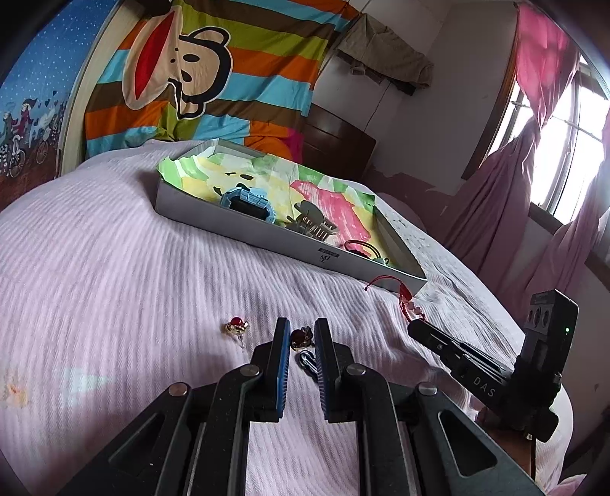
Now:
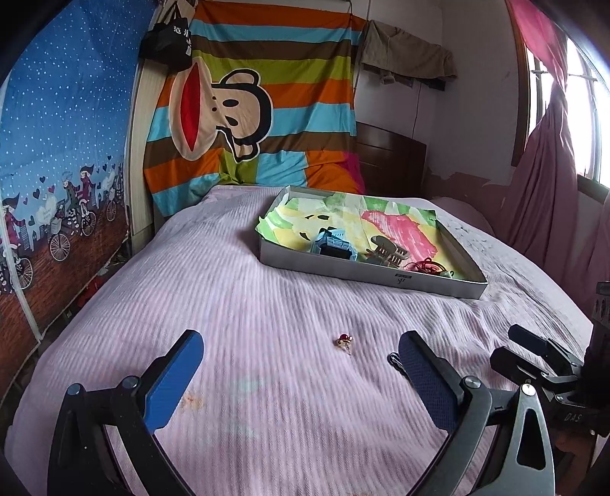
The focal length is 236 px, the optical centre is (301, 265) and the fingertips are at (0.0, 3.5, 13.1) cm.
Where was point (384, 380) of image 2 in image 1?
[288, 389]
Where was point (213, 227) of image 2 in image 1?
[115, 163]
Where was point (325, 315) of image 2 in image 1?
[215, 287]
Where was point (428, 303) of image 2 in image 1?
[356, 291]
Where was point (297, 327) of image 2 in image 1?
[172, 298]
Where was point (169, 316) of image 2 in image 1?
[12, 258]
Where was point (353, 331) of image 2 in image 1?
[251, 315]
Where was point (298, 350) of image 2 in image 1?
[165, 335]
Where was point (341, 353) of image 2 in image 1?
[230, 344]
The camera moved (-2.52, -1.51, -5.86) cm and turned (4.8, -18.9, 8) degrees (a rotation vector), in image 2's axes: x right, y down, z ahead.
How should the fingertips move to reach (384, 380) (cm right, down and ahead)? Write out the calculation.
Same point in image 1: (288, 389)
Lens distortion: too large to triangulate
Depth: about 17.0 cm
Right of the camera: about 6.9 cm
Down from the camera: about 9.5 cm
From the fingertips = (right, down, depth) - fingertips = (6.9, 9.5, 17.0) - (0.0, 3.5, 13.1) = (6.9, 6.0, 3.9) cm
Between the fingers? no
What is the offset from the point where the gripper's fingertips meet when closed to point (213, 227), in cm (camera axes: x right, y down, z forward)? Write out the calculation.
Same point in image 1: (115, 163)
Lens distortion: too large to triangulate
Depth: about 29.7 cm
Right of the camera: about -11.8 cm
Down from the camera: about -5.2 cm
From the fingertips = (right, down, depth) - fingertips = (-11.8, -5.2, 29.7) - (0.0, 3.5, 13.1) = (-11.8, -8.7, 16.6) cm
Between the fingers? no
